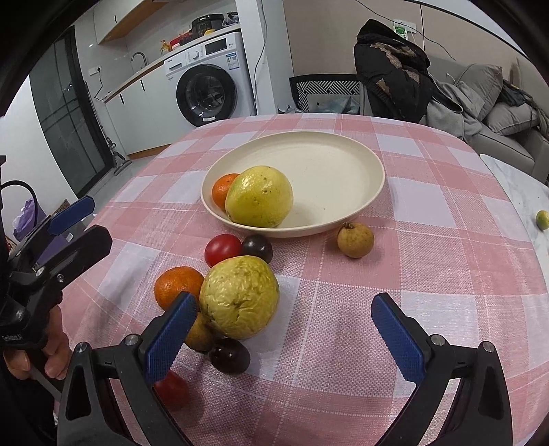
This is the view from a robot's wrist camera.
Let me check the distance from the pink checked cloth at (452,254) to the small brown fruit at (355,237). Answer: Around 10.1cm, point to point.
Between the larger yellow-green citrus fruit at (260,197) and the cream plate at (334,174), how far is it? Answer: I get 12.1cm.
How far is the small brown fruit at (355,237) from me, looking through this camera? Answer: That's 14.3cm.
How wide is the larger yellow-green citrus fruit at (260,197) from the gripper's point of view? Answer: Maybe 5.1cm.
